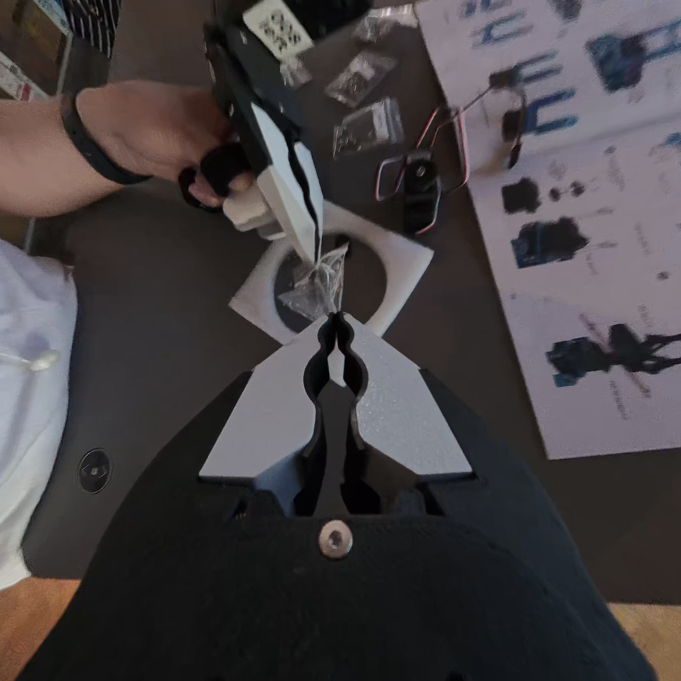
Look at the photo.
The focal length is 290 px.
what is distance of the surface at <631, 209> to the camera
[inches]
about 7.6 inches
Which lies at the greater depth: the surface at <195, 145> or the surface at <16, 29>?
the surface at <16, 29>
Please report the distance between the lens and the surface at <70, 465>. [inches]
about 9.6 inches
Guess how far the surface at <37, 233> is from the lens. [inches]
about 76.3 inches
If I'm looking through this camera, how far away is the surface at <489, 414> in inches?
about 7.3 inches
